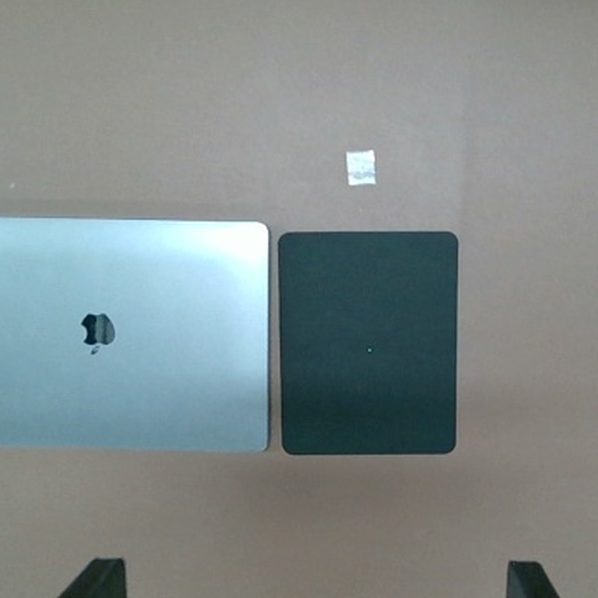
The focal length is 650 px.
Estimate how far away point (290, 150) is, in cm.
57.4
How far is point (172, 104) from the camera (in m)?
0.569
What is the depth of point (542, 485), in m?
0.613
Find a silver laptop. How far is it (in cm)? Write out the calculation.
Pixel: (89, 332)
Edges: (97, 447), (101, 220)
Apparent size = √((101 - 97)² + (447 - 220)²) = 227 px
Physical size ≈ 21.0 cm
Depth = focal length · physical size / apparent size = 650 · 21.0 / 227 = 60.1 cm
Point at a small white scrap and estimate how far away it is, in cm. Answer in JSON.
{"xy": [358, 159], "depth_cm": 57.5}
